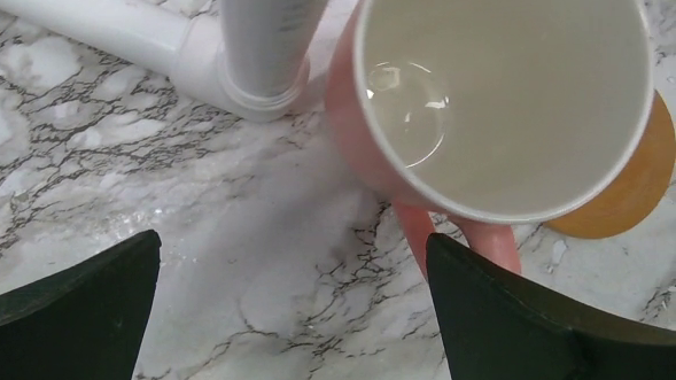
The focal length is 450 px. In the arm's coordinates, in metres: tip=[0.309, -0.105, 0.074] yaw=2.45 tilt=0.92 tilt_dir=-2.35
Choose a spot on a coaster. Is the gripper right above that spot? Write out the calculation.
Coaster: pixel (636, 192)
Going straight down, the gripper lands at: (283, 232)
Offset right in the image: about 0.176 m
Offset up in the image: about 0.019 m
Image right, in the arm's axes = (cos(yaw), sin(yaw)) = (cos(2.45), sin(2.45)) = (-0.770, 0.638)
Image up, in the arm's axes = (-sin(yaw), cos(yaw)) = (-0.638, -0.770)
Move = offset right * image right + offset up * image up = 0.176 * (-0.770, 0.638) + 0.019 * (-0.638, -0.770) = (-0.148, 0.098) m
New position = tip + move = (0.309, -0.105) + (-0.148, 0.098) = (0.161, -0.007) m
Distance to move = sqrt((-0.148)^2 + 0.098^2) = 0.178 m
Lined up (within 0.02 m)? 0.178 >= 0.02, so no
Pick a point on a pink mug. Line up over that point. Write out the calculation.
Pink mug: pixel (490, 88)
Going straight down, the gripper lands at: (283, 232)
Offset right in the image: about 0.080 m
Offset up in the image: about 0.059 m
Image right, in the arm's axes = (cos(yaw), sin(yaw)) = (cos(2.45), sin(2.45)) = (-0.770, 0.638)
Image up, in the arm's axes = (-sin(yaw), cos(yaw)) = (-0.638, -0.770)
Move = offset right * image right + offset up * image up = 0.080 * (-0.770, 0.638) + 0.059 * (-0.638, -0.770) = (-0.099, 0.006) m
New position = tip + move = (0.309, -0.105) + (-0.099, 0.006) = (0.210, -0.099) m
Distance to move = sqrt((-0.099)^2 + 0.006^2) = 0.099 m
Already lined up (within 0.02 m)? 0.099 >= 0.02, so no
